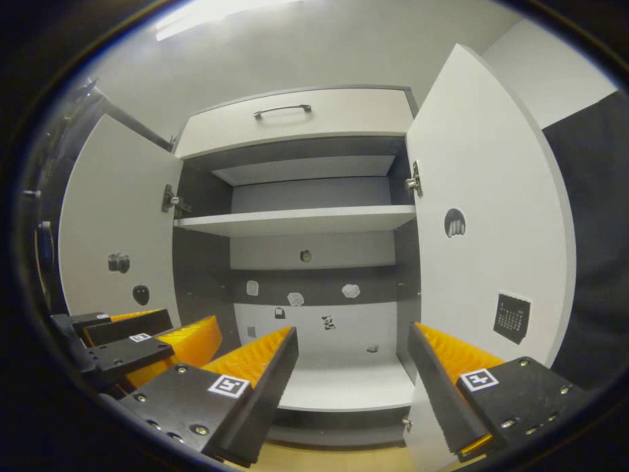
Of the spot at column 262, row 383 and the spot at column 413, row 110, the camera is closer to the spot at column 262, row 383.
The spot at column 452, row 321 and the cabinet floor at column 347, row 389 sit about fifteen inches from each other.
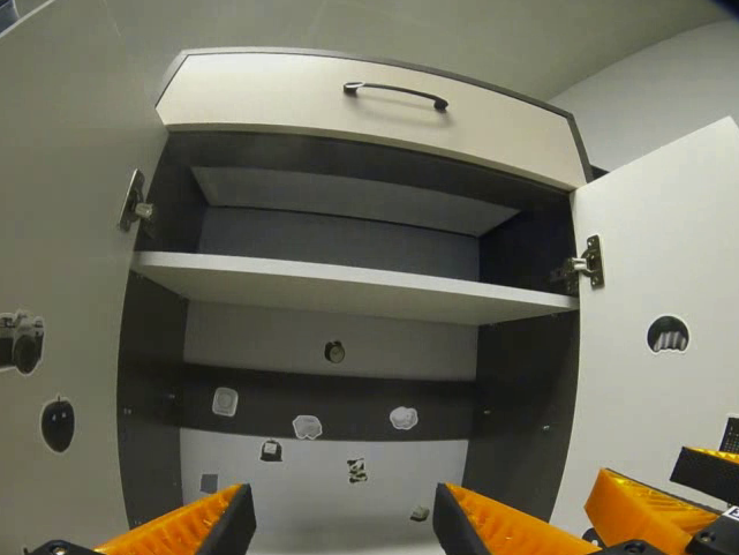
Of the open shoe cabinet at column 347, row 367 and the spot at column 317, row 133, the camera is closer to the spot at column 317, row 133.
The spot at column 73, row 165 and the open shoe cabinet at column 347, row 367 sit about nineteen inches from each other.
